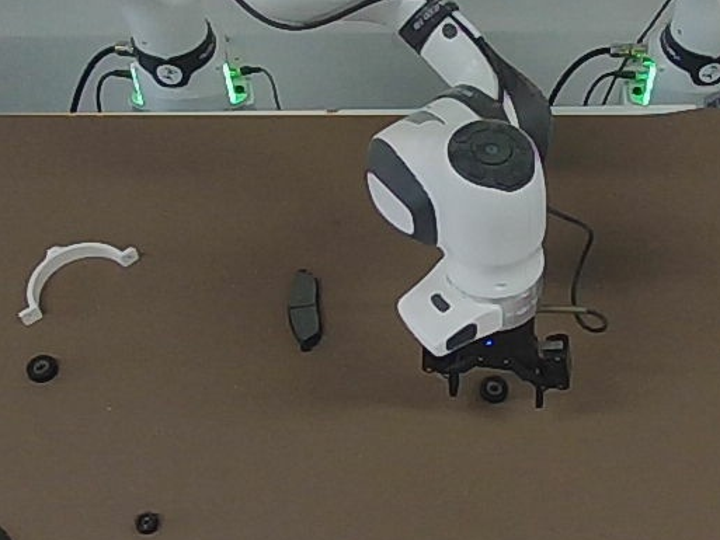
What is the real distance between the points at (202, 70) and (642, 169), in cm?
67.1
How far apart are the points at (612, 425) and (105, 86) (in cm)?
99.4
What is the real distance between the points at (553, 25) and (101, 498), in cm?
142.2
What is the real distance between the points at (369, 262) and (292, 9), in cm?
39.0
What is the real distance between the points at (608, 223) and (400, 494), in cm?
45.8
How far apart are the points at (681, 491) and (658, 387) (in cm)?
12.5
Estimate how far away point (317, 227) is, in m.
1.123
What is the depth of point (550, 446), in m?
0.945
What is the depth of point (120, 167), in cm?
117.8
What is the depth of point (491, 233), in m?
0.670
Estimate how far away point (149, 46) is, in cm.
124.9
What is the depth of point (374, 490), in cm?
91.4
